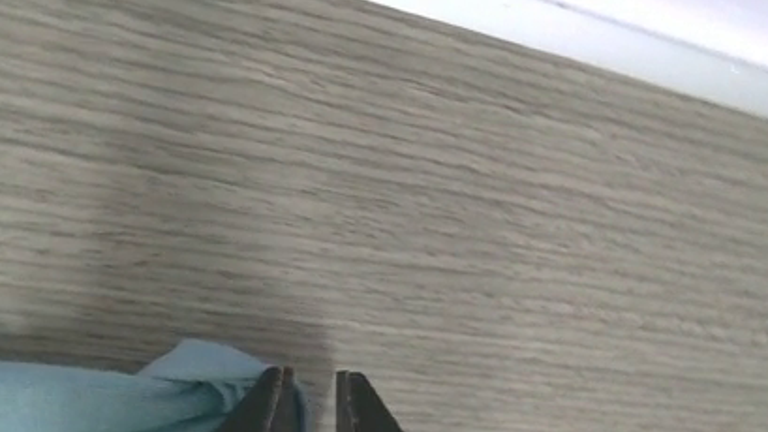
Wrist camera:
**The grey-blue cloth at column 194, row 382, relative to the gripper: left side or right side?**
left

